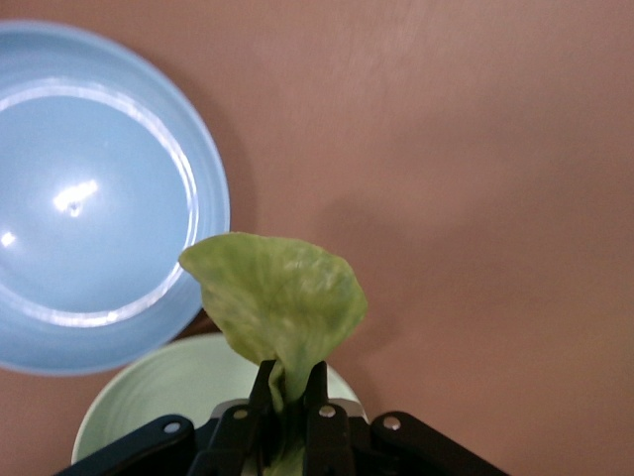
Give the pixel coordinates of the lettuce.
[275, 302]
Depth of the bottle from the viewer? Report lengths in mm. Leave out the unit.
bottle not found
